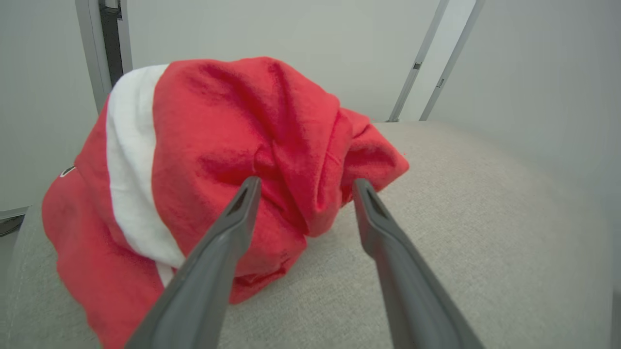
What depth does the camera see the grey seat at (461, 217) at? Approximately 11.8 in
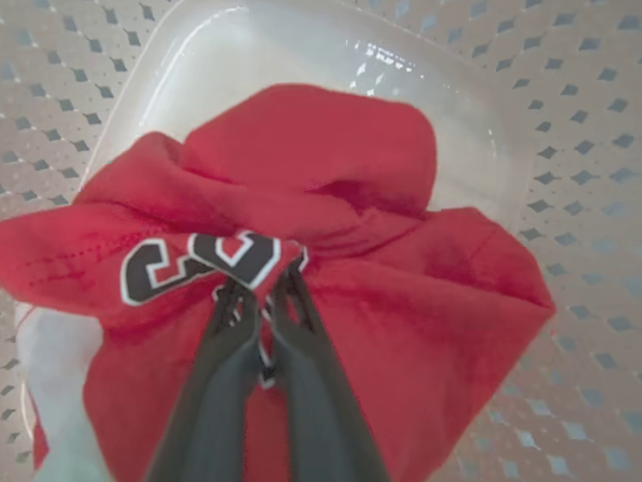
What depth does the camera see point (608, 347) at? Approximately 5.2 in
